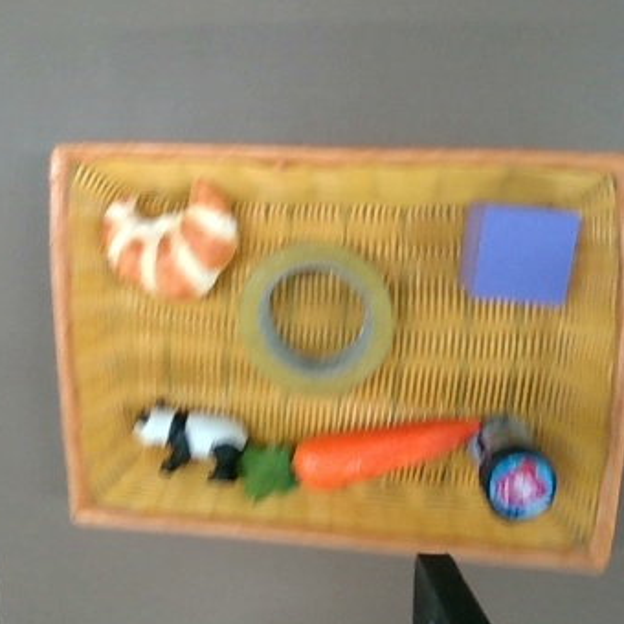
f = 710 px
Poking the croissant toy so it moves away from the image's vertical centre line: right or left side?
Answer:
right
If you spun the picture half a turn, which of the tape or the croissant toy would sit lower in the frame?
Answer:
the croissant toy
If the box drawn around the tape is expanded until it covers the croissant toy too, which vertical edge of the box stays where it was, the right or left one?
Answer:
right
